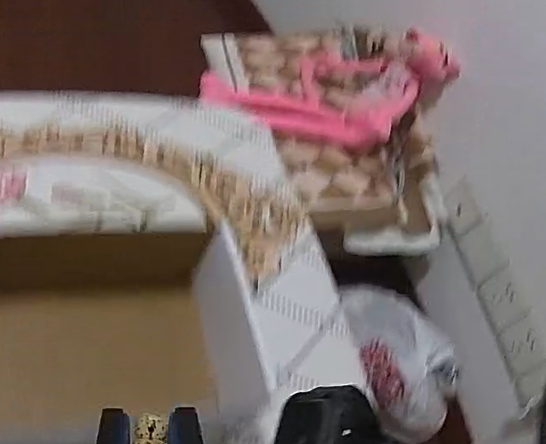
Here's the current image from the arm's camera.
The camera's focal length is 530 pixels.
Tell me if the point at (493, 166) is farther away than the point at (152, 319).

yes

Tell me if the point at (115, 209) is farther away than the point at (246, 319).

yes

Tell me if the point at (255, 331) is farther away than the point at (2, 141).

no

